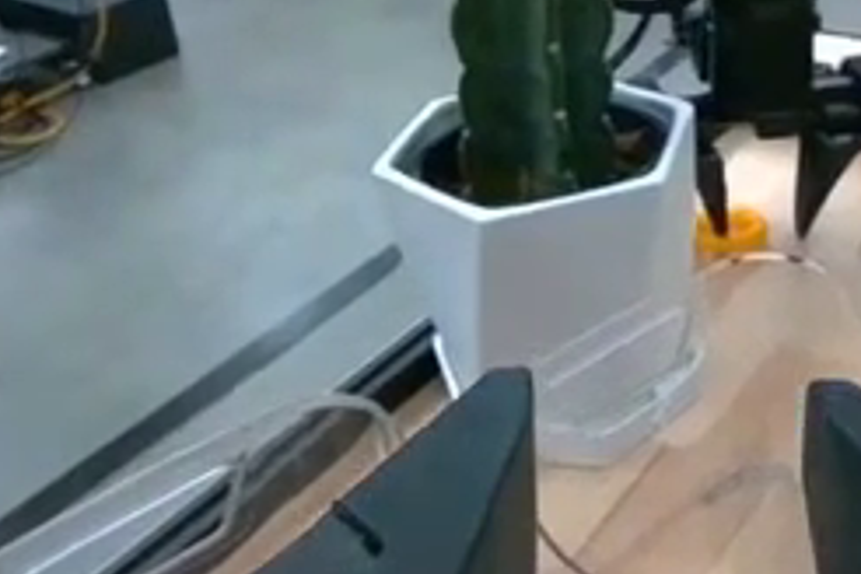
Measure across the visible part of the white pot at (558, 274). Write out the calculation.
Real span ≈ 12.4 cm
Edge pixels: (416, 278), (696, 273)
Span in pixels = √((696 − 416)² + (278 − 273)²) = 280 px
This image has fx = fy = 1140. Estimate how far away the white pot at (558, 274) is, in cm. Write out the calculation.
Distance = focal length × real span ÷ span in pixels = 1140 × 12.4 ÷ 280 = 50.5 cm
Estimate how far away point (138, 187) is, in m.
2.75
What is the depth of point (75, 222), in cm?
261.5
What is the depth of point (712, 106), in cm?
60.6
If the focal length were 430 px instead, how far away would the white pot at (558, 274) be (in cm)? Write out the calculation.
Distance = focal length × real span ÷ span in pixels = 430 × 12.4 ÷ 280 = 19.0 cm
